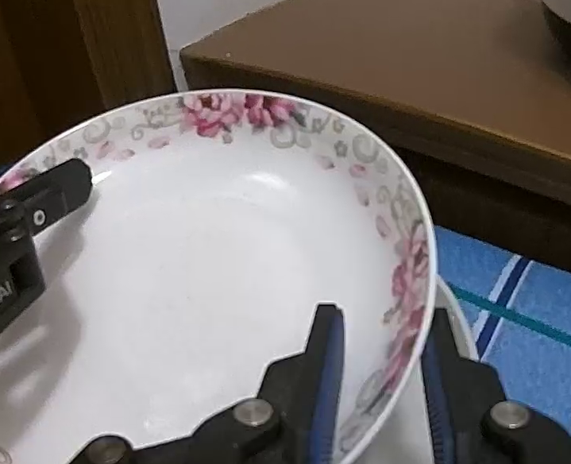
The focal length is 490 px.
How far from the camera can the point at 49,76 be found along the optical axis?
0.384 metres

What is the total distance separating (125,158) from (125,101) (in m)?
0.161

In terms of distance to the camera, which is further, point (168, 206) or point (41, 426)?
point (168, 206)

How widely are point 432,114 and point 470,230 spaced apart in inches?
2.95

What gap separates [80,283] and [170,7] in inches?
9.87

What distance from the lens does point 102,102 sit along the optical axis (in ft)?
1.090

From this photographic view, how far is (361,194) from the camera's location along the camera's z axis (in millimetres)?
165

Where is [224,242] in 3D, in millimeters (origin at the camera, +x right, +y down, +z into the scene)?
(-23, 4, 182)

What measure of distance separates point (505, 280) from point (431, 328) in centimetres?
13.1

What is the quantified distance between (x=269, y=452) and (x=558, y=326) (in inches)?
6.65

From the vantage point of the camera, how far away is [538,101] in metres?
0.248

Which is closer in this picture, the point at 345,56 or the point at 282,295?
the point at 282,295

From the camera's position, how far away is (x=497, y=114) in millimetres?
244

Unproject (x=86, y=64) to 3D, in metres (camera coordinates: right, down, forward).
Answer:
(-0.147, -0.115, 0.315)

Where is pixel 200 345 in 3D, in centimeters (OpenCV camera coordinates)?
(-2.9, 3.8, 15.9)

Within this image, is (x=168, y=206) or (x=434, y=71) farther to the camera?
(x=434, y=71)

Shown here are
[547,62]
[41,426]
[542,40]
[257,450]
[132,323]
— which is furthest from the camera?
[542,40]

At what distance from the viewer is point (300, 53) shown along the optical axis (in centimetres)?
33.2

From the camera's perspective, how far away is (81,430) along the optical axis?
5.46 inches

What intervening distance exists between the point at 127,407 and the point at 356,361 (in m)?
0.076

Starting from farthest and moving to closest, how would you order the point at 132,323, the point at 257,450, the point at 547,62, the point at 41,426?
the point at 547,62 → the point at 132,323 → the point at 41,426 → the point at 257,450

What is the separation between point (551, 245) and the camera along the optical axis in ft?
0.803

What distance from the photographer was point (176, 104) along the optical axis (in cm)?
20.3
